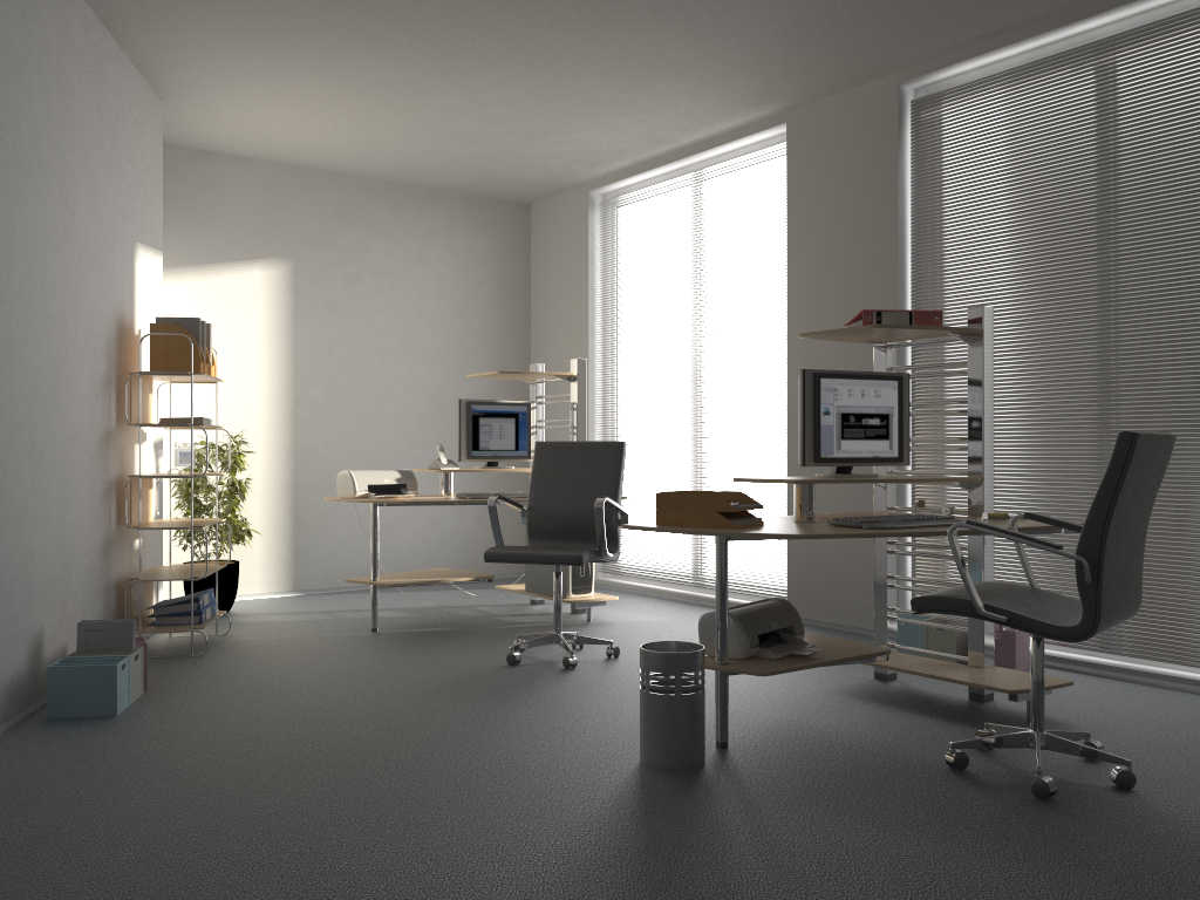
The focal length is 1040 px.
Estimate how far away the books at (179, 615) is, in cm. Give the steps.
Endpoints: (151, 623), (217, 609)
Actual size ~ 34.9 cm
Size in pixels = sqrt((217 - 151)**2 + (623 - 609)**2) = 67 px
Depth = focal length * actual size / size in pixels = 1040 * 34.9 / 67 = 541.7 cm
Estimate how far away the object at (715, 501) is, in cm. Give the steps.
Endpoints: (656, 503), (761, 504)
Actual size ~ 37.0 cm
Size in pixels = sqrt((761 - 656)**2 + (504 - 503)**2) = 105 px
Depth = focal length * actual size / size in pixels = 1040 * 37.0 / 105 = 366.5 cm
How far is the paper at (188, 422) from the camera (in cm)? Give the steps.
Endpoints: (158, 422), (211, 421)
Actual size ~ 28.0 cm
Size in pixels = sqrt((211 - 158)**2 + (422 - 421)**2) = 53 px
Depth = focal length * actual size / size in pixels = 1040 * 28.0 / 53 = 549.4 cm
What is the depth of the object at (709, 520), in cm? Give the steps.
Endpoints: (656, 518), (762, 520)
Actual size ~ 37.5 cm
Size in pixels = sqrt((762 - 656)**2 + (520 - 518)**2) = 106 px
Depth = focal length * actual size / size in pixels = 1040 * 37.5 / 106 = 367.9 cm
